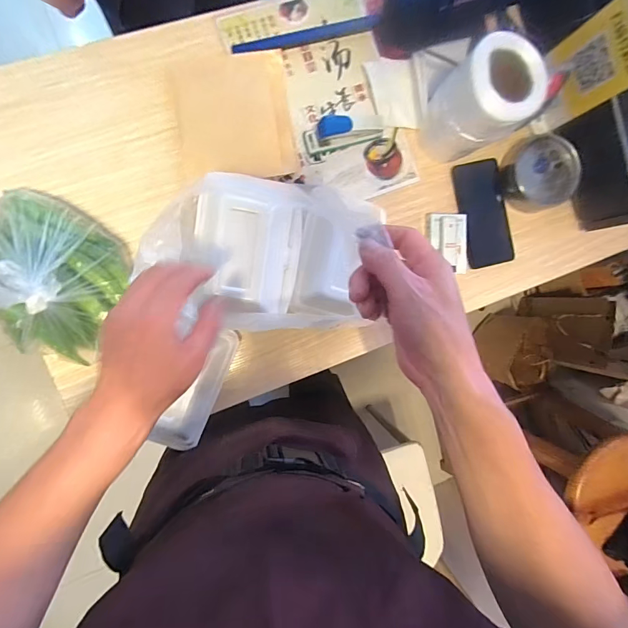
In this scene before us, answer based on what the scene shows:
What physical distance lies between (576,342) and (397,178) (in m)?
0.916

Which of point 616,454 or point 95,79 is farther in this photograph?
point 616,454

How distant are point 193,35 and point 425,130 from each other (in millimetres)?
345

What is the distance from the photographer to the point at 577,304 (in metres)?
1.138

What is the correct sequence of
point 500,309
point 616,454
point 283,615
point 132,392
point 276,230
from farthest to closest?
point 500,309 > point 616,454 > point 276,230 > point 132,392 > point 283,615

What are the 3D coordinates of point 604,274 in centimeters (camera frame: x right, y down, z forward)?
(93.9, -12.6, 125.6)

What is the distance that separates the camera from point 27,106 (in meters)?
0.495

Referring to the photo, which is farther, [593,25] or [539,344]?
[539,344]

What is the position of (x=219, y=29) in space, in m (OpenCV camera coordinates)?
(-0.127, -0.382, 0.521)

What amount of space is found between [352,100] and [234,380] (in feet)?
1.432

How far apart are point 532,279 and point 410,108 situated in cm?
31.9

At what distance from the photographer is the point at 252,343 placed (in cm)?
56.4

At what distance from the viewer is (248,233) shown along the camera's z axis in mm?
454

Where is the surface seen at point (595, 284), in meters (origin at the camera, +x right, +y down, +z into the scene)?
(0.941, -0.099, 1.302)

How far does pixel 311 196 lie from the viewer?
0.515 m

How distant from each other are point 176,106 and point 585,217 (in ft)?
2.017

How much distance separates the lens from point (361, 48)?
551 millimetres

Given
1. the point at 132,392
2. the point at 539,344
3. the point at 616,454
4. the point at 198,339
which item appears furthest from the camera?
the point at 539,344

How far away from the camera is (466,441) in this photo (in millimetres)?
297

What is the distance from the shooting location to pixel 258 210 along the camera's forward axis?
45.4 centimetres

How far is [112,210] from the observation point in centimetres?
52.7

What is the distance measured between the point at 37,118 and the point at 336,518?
1.937 feet

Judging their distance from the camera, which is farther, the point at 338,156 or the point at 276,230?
the point at 338,156
